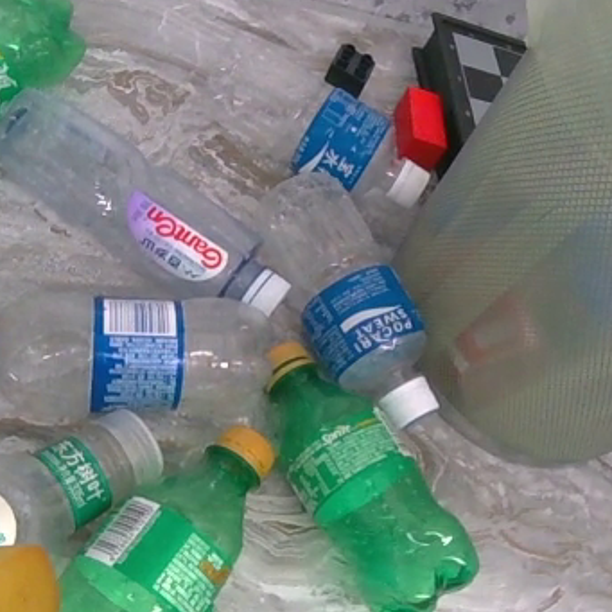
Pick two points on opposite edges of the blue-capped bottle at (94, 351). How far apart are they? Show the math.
True span ≈ 5.5 cm
Opposite edges: (94, 297), (94, 411)
Apparent span = 411 − 297 = 114 px
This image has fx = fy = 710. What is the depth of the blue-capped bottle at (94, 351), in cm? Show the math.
Depth = focal length × true span ÷ apparent span = 710 × 5.5 ÷ 114 = 34.3 cm
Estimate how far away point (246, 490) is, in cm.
34.3
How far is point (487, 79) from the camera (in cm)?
60.0
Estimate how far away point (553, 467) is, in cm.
47.1
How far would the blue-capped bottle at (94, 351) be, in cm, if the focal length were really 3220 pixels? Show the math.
Depth = focal length × true span ÷ apparent span = 3220 × 5.5 ÷ 114 = 155.4 cm
